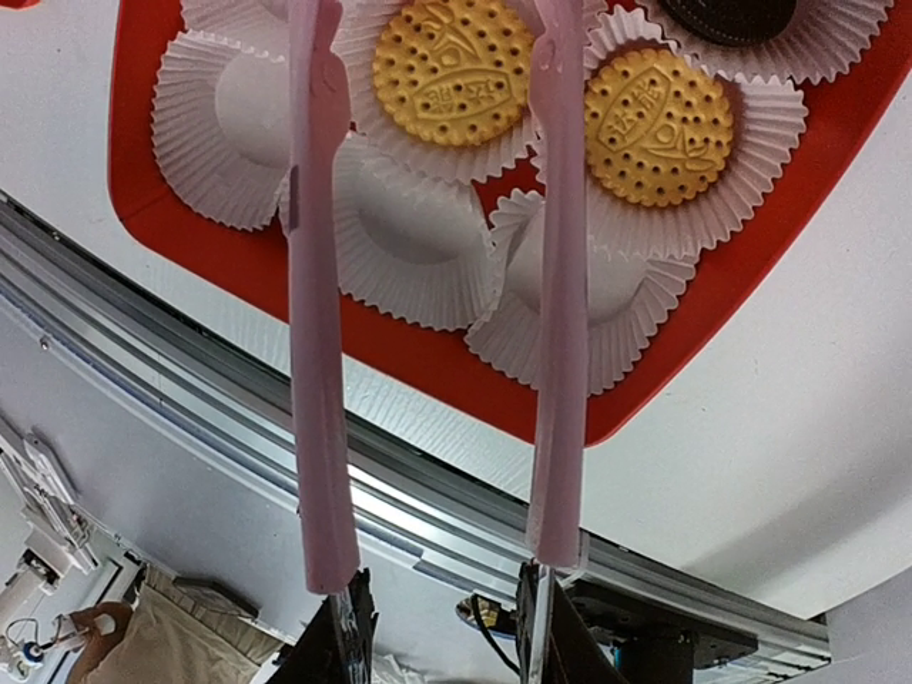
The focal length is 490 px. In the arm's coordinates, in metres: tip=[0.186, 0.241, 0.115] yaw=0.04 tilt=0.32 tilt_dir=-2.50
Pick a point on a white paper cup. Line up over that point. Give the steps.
White paper cup: pixel (220, 106)
Going straight down, the gripper lands at: (518, 316)
Offset right in the picture ≈ -0.117 m
Offset up in the picture ≈ 0.077 m
Picture right, in the arm's axes = (cos(yaw), sin(yaw)) = (cos(0.04), sin(0.04)) = (0.999, 0.040)
Picture up, in the arm's axes = (-sin(yaw), cos(yaw)) = (-0.040, 0.999)
Move = offset right · picture right + offset up · picture up = -0.117 · (0.999, 0.040) + 0.077 · (-0.040, 0.999) = (-0.120, 0.072) m
Target = tip + move = (0.186, 0.241) + (-0.120, 0.072) = (0.066, 0.313) m
Distance to move = √((-0.120)² + 0.072²) = 0.140 m
Lined up before moving (within 0.02 m)? 0.140 ≥ 0.02, so no
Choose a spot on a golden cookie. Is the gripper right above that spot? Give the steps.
Golden cookie: pixel (660, 124)
Going straight down, the gripper lands at: (518, 316)
Offset right in the picture ≈ 0.038 m
Offset up in the picture ≈ 0.074 m
Picture right, in the arm's axes = (cos(yaw), sin(yaw)) = (cos(0.04), sin(0.04)) = (0.999, 0.040)
Picture up, in the arm's axes = (-sin(yaw), cos(yaw)) = (-0.040, 0.999)
Move = offset right · picture right + offset up · picture up = 0.038 · (0.999, 0.040) + 0.074 · (-0.040, 0.999) = (0.035, 0.075) m
Target = tip + move = (0.186, 0.241) + (0.035, 0.075) = (0.221, 0.316) m
Distance to move = √(0.035² + 0.075²) = 0.083 m
Lined up (within 0.02 m)? 0.083 ≥ 0.02, so no
